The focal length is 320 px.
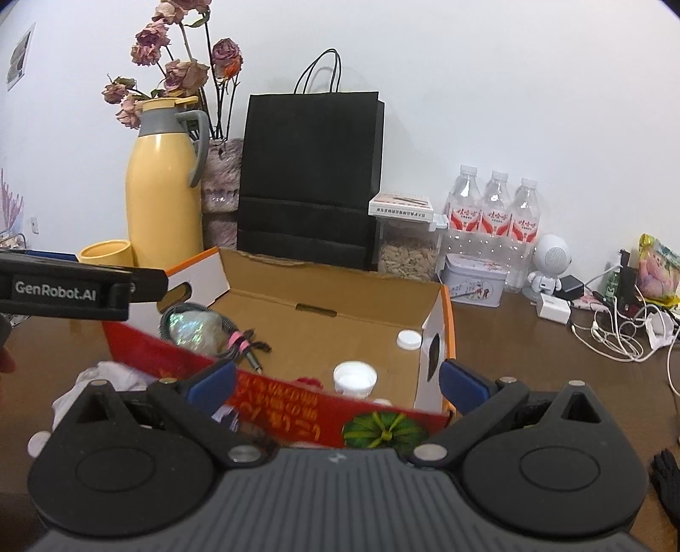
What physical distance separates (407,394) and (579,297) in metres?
0.499

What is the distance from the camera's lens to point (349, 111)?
18.39 inches

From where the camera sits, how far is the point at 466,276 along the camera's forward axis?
49.4cm

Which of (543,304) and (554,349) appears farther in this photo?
(543,304)

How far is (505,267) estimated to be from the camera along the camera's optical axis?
0.554 metres

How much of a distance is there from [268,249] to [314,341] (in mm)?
276

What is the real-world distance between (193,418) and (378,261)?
0.499 metres

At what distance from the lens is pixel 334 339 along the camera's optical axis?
381 millimetres

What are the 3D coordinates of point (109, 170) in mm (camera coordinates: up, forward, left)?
(363, 771, 732)

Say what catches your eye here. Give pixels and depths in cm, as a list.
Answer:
- smaller white cap (409,339): 37.3 cm
- white open-topped cap (355,378): 29.1 cm

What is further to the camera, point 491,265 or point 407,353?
point 491,265

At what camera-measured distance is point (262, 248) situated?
1.949 ft

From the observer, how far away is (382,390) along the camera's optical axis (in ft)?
0.992

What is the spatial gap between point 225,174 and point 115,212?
56.6 centimetres

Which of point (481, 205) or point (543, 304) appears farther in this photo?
point (481, 205)

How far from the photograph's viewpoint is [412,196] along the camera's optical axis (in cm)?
56.1

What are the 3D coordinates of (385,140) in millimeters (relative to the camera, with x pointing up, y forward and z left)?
(282, 575, -91)

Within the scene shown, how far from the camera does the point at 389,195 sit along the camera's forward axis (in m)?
0.535
